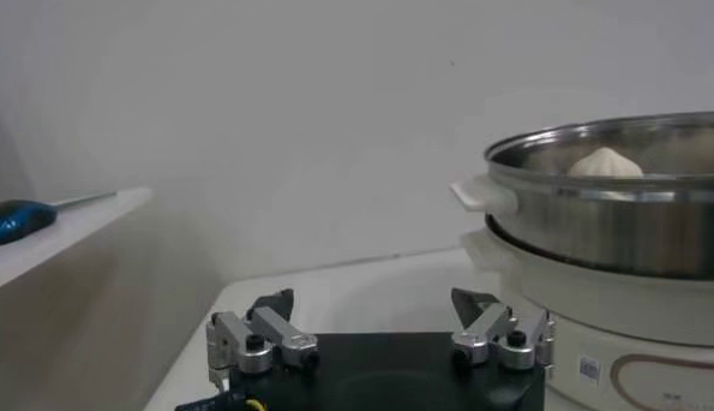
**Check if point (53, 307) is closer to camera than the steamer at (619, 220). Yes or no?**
No

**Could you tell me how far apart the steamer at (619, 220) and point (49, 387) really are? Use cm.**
102.9 cm

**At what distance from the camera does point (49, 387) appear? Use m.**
0.794 m

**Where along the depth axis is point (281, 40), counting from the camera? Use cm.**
62.3 cm

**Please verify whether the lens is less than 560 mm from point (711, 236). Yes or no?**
Yes

